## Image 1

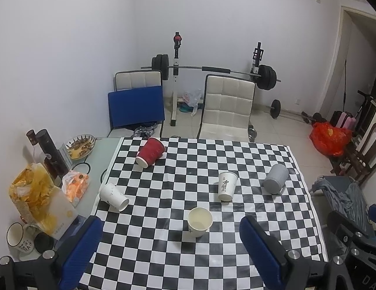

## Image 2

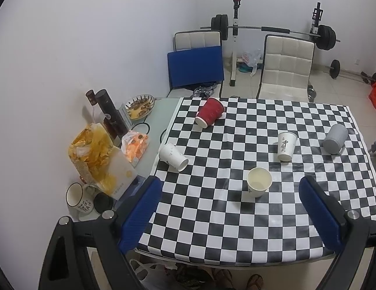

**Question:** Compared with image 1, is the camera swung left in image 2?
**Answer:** yes

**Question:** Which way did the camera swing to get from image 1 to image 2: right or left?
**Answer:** left

